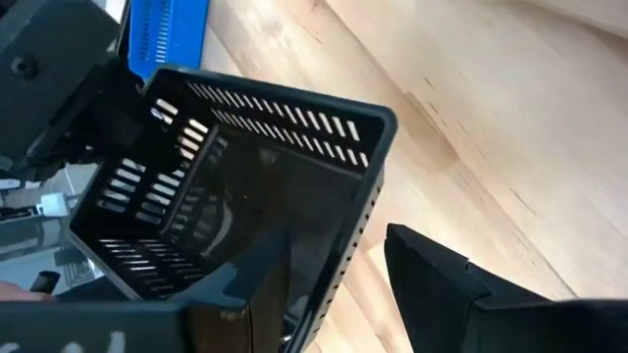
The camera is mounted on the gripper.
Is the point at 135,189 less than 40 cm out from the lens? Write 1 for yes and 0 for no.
1
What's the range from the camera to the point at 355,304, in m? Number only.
0.358
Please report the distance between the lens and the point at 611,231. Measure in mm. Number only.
213
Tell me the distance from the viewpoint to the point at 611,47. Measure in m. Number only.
0.200
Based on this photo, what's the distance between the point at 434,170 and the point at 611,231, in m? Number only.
0.124
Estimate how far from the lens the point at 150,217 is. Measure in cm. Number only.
22.0
